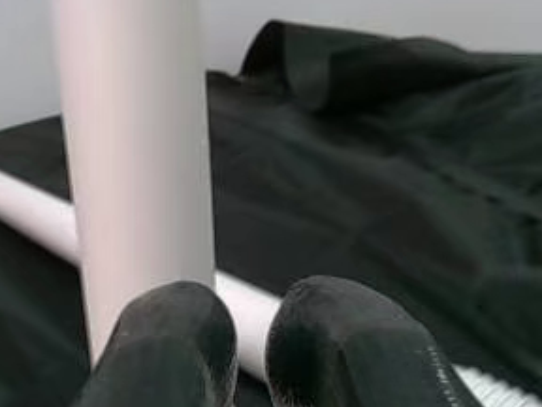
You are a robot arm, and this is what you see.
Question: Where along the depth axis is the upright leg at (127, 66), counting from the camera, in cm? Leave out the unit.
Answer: 18.2

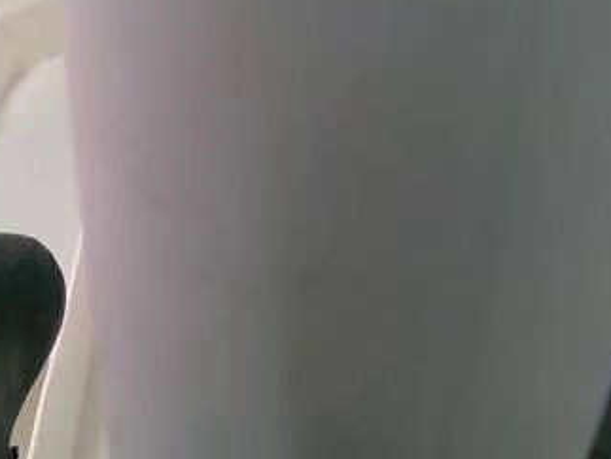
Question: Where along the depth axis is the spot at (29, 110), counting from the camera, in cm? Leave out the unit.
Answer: 32.0

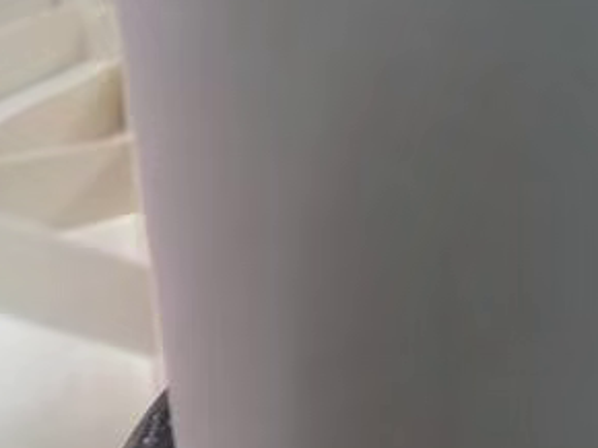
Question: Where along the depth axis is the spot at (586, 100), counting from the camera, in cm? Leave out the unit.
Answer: 4.4

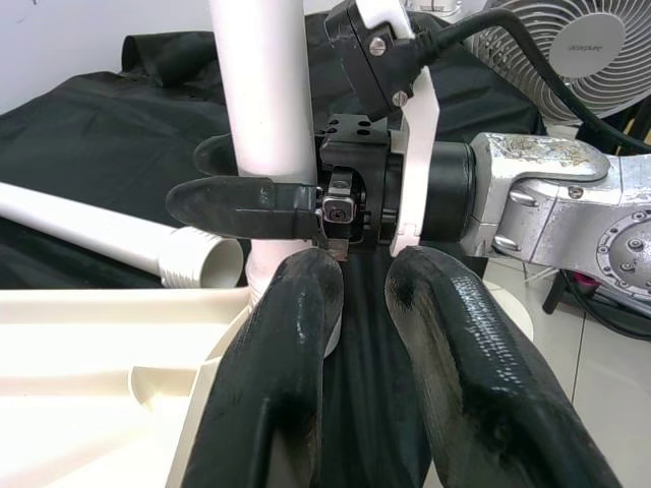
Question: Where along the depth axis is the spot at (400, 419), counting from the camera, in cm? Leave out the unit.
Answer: 23.3

